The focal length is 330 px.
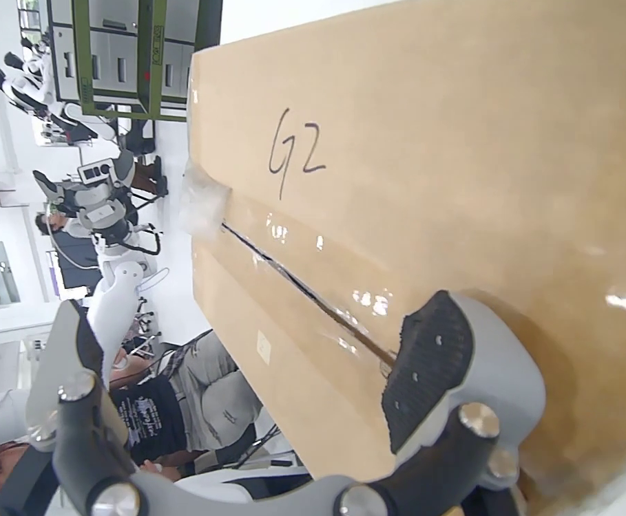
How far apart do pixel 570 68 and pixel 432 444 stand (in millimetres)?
86

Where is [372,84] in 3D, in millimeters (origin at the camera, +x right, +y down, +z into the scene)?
(19, -59, 118)

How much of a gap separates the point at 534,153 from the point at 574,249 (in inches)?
0.92

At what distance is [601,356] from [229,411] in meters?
1.040

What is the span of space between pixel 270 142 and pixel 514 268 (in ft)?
0.433

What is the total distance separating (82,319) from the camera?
0.304 feet

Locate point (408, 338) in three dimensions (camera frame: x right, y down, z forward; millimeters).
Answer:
(26, 22, 94)

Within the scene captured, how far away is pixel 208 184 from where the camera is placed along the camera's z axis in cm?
25.4

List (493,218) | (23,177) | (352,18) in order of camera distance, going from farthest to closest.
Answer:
(23,177) → (352,18) → (493,218)

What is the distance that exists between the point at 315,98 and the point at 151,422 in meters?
1.107

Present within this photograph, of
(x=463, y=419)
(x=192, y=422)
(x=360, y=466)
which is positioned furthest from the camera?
(x=192, y=422)

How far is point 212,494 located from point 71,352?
0.550m

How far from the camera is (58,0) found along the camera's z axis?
134.7 centimetres

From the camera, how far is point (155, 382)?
1010 millimetres

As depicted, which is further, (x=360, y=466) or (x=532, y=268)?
(x=360, y=466)

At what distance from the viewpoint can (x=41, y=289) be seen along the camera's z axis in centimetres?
478.8

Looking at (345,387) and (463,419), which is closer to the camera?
(463,419)

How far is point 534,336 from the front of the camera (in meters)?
0.086

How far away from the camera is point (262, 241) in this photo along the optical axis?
20.1cm

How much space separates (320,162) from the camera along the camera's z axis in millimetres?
145

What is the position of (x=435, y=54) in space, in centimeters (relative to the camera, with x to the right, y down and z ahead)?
(3.5, -5.9, 10.2)

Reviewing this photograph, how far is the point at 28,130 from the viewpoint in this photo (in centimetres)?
445.5
